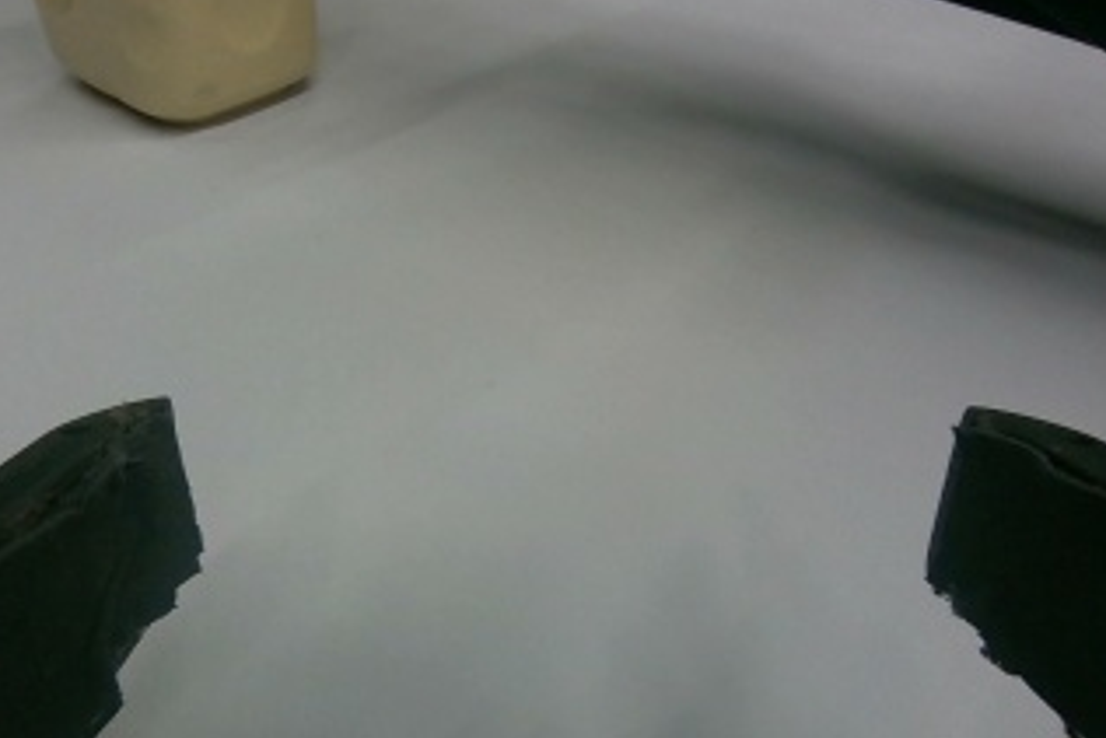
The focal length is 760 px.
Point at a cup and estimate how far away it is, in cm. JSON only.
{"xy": [183, 43], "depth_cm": 25.6}
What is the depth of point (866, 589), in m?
0.172
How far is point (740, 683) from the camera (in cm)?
15.4
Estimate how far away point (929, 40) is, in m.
0.436
